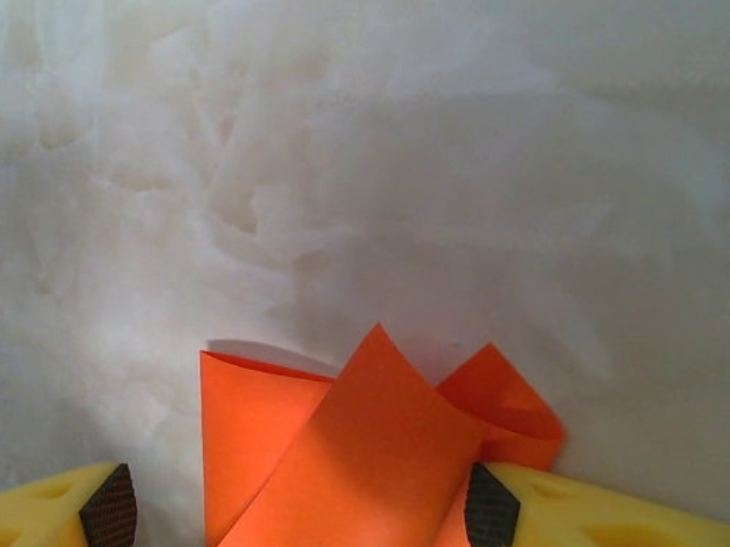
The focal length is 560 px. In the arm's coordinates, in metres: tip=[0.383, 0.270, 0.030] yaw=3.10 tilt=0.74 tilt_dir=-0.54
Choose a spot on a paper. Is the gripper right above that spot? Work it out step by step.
Paper: pixel (335, 486)
Going straight down, the gripper lands at: (348, 461)
Error right in the image: about -0.003 m
Error up in the image: about -0.006 m
Image right, in the arm's axes = (cos(yaw), sin(yaw)) = (cos(3.10), sin(3.10)) = (-0.999, 0.042)
Image up, in the arm's axes = (-sin(yaw), cos(yaw)) = (-0.042, -0.999)
Move = error right * image right + error up * image up = -0.003 * (-0.999, 0.042) + (-0.006) * (-0.042, -0.999) = (0.003, 0.006) m
Target = tip + move = (0.383, 0.270) + (0.003, 0.006) = (0.386, 0.276) m
Distance to move = sqrt(0.003^2 + 0.006^2) = 0.007 m
Lined up (within 0.02 m)? 0.007 < 0.02, so yes
